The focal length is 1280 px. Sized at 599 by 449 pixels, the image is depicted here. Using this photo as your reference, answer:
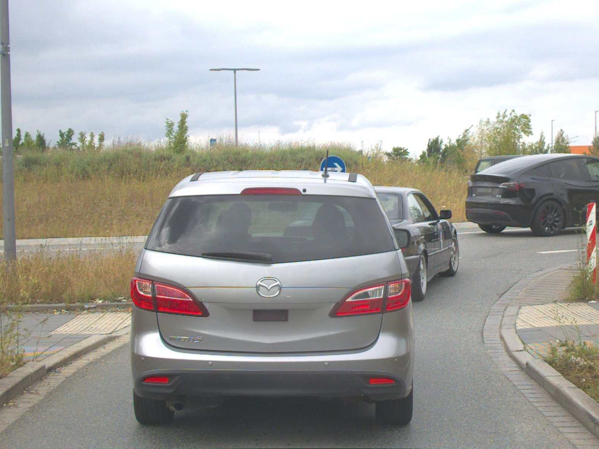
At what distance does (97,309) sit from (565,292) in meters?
5.79

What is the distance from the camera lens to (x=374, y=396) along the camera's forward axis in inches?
286

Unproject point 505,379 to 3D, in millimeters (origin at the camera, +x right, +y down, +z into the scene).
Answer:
(1618, 1213, 10048)

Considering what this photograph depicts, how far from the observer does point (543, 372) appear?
32.1ft

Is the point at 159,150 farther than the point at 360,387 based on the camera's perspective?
Yes

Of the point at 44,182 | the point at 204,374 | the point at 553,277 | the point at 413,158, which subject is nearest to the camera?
the point at 204,374

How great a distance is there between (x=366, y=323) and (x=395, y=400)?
0.47 m

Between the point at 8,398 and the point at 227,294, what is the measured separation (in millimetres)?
2213

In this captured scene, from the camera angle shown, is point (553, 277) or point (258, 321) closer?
point (258, 321)

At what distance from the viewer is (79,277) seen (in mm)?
16145

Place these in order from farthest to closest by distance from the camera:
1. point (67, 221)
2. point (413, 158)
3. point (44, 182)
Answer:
point (413, 158) → point (44, 182) → point (67, 221)

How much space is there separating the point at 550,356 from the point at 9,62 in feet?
27.8

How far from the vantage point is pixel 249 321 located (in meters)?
7.45

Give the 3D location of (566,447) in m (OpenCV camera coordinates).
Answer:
(1.58, 1.31, 7.56)

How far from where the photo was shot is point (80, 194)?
1225 inches

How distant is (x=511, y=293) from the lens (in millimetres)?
16098

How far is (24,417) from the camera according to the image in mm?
8445

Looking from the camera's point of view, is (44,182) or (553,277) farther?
(44,182)

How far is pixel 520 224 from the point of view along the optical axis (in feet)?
80.6

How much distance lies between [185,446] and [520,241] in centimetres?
1698

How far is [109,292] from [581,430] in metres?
8.12

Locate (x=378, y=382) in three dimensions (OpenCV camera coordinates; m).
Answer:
(0.45, 0.89, 7.25)

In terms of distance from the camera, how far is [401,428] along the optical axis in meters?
7.31
